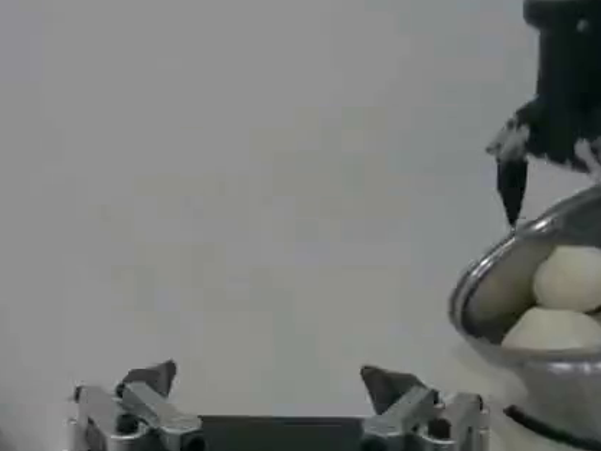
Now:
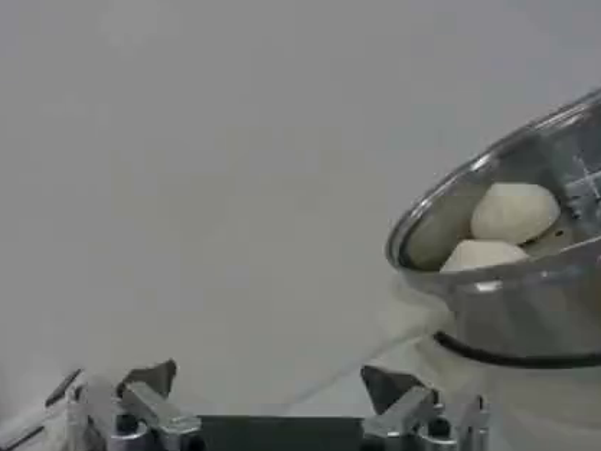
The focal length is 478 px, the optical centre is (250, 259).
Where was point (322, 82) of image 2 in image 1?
[277, 71]
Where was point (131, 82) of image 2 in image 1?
[86, 63]
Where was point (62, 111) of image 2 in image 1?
[15, 90]
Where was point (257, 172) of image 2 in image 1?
[211, 157]
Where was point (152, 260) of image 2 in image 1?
[105, 242]
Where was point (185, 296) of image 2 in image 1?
[138, 278]
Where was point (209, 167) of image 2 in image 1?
[164, 152]
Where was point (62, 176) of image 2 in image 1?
[14, 156]
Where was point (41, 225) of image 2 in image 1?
out of view
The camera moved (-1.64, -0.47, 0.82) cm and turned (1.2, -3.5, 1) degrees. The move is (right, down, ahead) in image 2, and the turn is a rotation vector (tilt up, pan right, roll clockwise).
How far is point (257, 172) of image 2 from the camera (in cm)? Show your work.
Same point in image 1: (211, 157)
Lens distortion: small
Corrected for the turn = (211, 157) rotated by (-1.2, 3.5, -1) degrees = (239, 168)
Parallax in x = 239 - 257 = -18 px
Pixels from centre = 239 - 250 = -11 px
Depth = (focal length · move right - pixels from centre · move ahead) / parallax = (478 · (-1.64) - (-11) · 0.82) / (-18) = (-783.92 - (-9.02)) / (-18) = -774.9 / (-18) = 43.0 cm
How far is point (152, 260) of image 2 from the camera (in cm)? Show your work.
Same point in image 1: (105, 242)
Lens distortion: small
Corrected for the turn = (105, 242) rotated by (-1.2, 3.5, -1) degrees = (136, 254)
Parallax in x = 136 - 152 = -16 px
Pixels from centre = 136 - 250 = -114 px
Depth = (focal length · move right - pixels from centre · move ahead) / parallax = (478 · (-1.64) - (-114) · 0.82) / (-16) = (-783.92 - (-93.48)) / (-16) = -690.44 / (-16) = 43.2 cm
